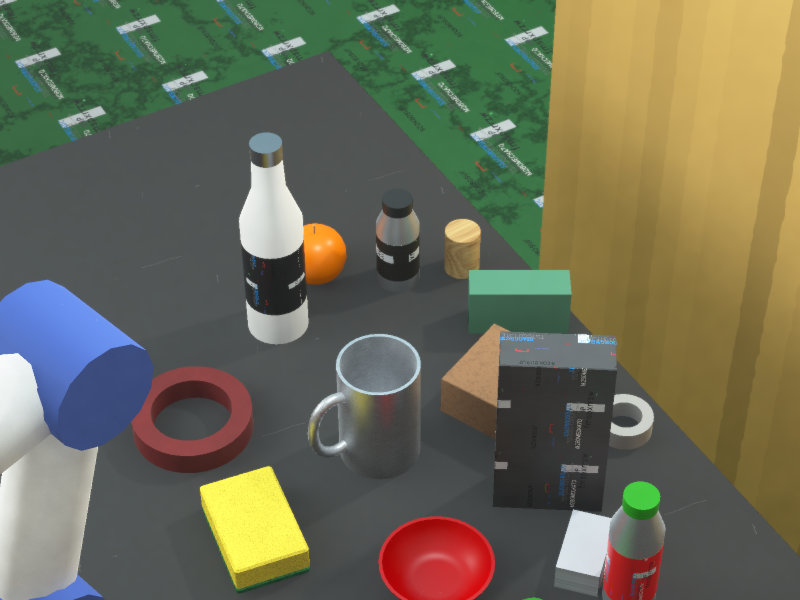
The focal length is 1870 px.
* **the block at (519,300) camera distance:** 1.82 meters
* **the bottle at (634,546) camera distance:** 1.54 meters
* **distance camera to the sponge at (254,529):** 1.63 meters
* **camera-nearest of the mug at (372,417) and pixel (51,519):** pixel (51,519)
